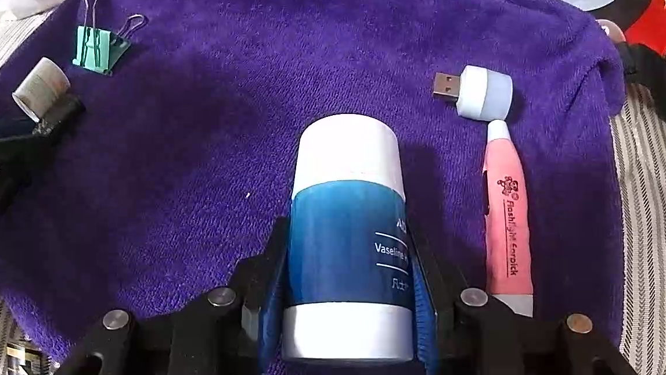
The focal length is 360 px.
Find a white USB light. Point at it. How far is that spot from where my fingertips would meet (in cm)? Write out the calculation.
Where the fingertips would meet: pixel (350, 237), depth ≈ 12.9 cm
White USB light: pixel (480, 92), depth ≈ 14.2 cm
Forward = object depth - fingertip depth = 14.2 - 12.9 = 1.3 cm
Right of the fingertips ≈ 5.4 cm
Down from the fingertips ≈ -5.6 cm
Total distance = √(forward² + right² + down²) = √(1.3² + 5.4² + (-5.6)²) = 7.9 cm
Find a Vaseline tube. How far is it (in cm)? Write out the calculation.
Pixel: (346, 209)
Edge pixels: (288, 238), (408, 238)
Size in the image = 408 - 288 = 120 px
Actual size ≈ 3.4 cm
Depth = focal length × actual size / size in the image = 360 × 3.4 / 120 = 10.2 cm
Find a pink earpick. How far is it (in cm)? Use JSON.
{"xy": [506, 215], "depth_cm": 11.9}
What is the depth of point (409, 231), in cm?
10.2
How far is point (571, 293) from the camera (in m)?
0.10
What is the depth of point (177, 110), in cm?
16.1
